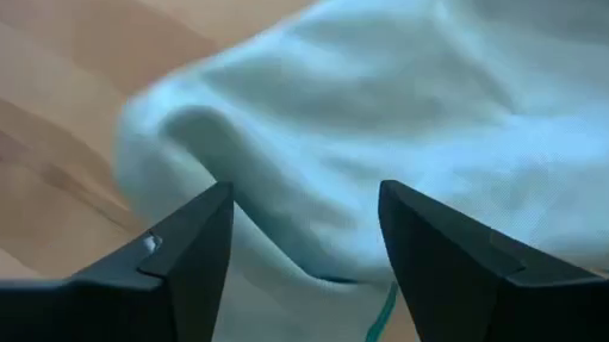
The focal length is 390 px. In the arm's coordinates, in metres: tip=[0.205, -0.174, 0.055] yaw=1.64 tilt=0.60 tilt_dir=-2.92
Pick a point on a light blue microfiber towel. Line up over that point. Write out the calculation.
Light blue microfiber towel: at (463, 80)
Going straight down, the gripper lands at: (318, 207)
Gap right in the image ≈ 0.059 m
Gap up in the image ≈ 0.050 m
Image right, in the arm's axes = (cos(yaw), sin(yaw)) = (cos(1.64), sin(1.64)) = (-0.069, 0.998)
Image up, in the arm's axes = (-sin(yaw), cos(yaw)) = (-0.998, -0.069)
Move = gap right · image right + gap up · image up = 0.059 · (-0.069, 0.998) + 0.050 · (-0.998, -0.069) = (-0.054, 0.055) m
Goal = tip + move = (0.205, -0.174) + (-0.054, 0.055) = (0.151, -0.119) m
Length of the move = √((-0.054)² + 0.055²) = 0.077 m
Lined up before the move (within 0.02 m)? 0.077 ≥ 0.02, so no
